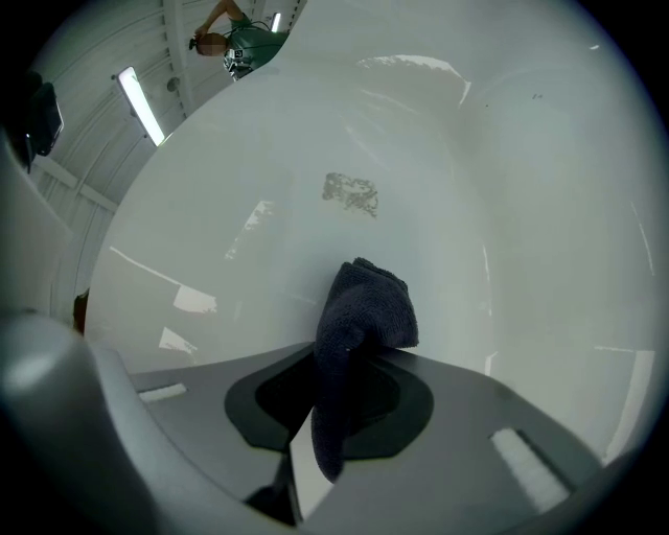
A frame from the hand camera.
**Question:** Pixel x=340, y=328 or pixel x=336, y=180, farther from camera?
**Answer:** pixel x=336, y=180

**Question:** Estimate depth: the cloth at x=366, y=308. [m] Round it. Digits only.
**Answer:** 0.09

**Question:** Which one is farther, camera-wise: pixel x=320, y=122 or pixel x=329, y=347?
**Answer:** pixel x=320, y=122

**Question:** Which one is closer up, pixel x=255, y=171 or pixel x=395, y=166?
**Answer:** pixel x=255, y=171

